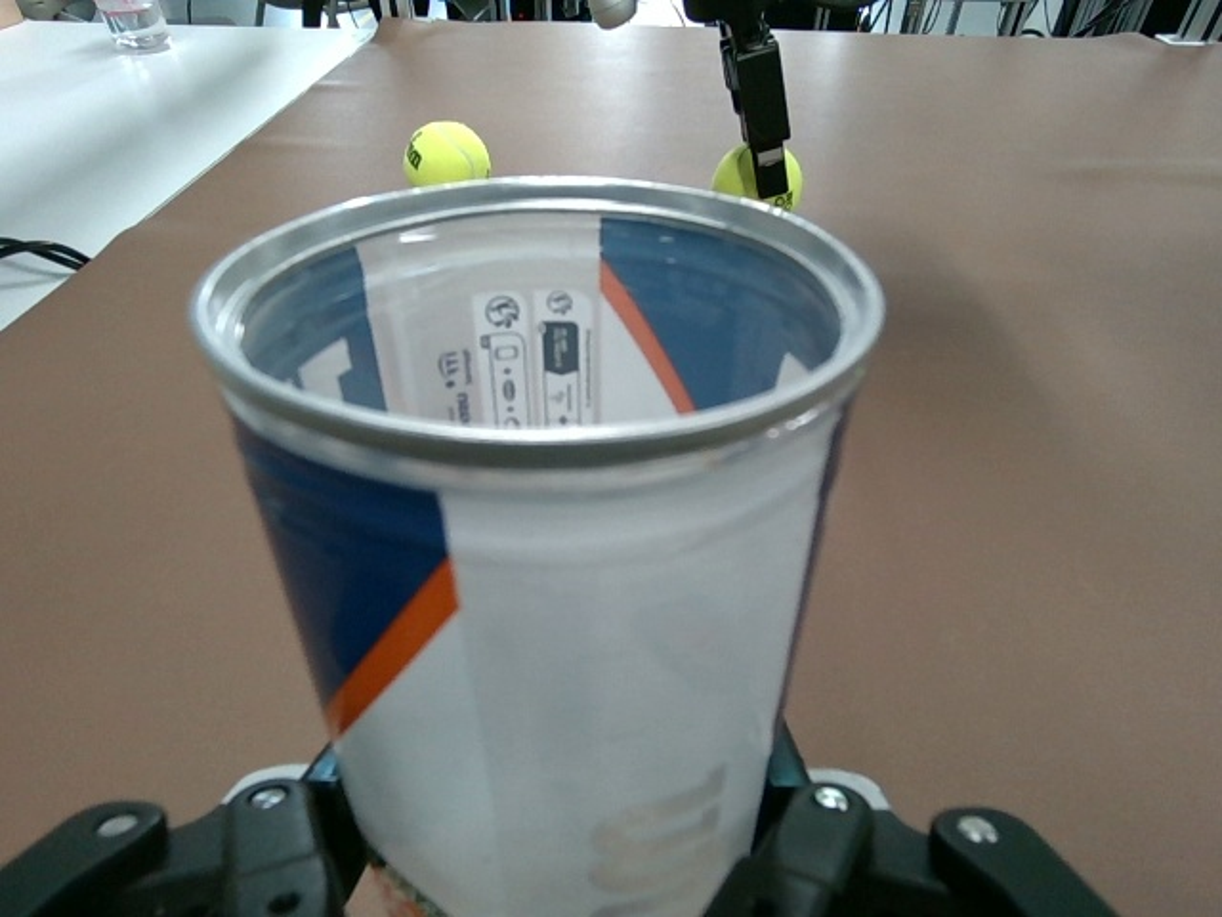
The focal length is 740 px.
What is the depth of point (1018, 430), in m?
0.394
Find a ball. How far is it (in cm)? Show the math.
Location: (447, 151)
Edges: (404, 157), (485, 147)
Size in pixels = sqrt((485 - 404)^2 + (157 - 147)^2) = 82 px
Real size: about 6.1 cm
Depth = focal length * real size / size in pixels = 740 * 6.1 / 82 = 55.0 cm
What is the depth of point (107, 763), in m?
0.255
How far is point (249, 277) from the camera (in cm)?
10.6
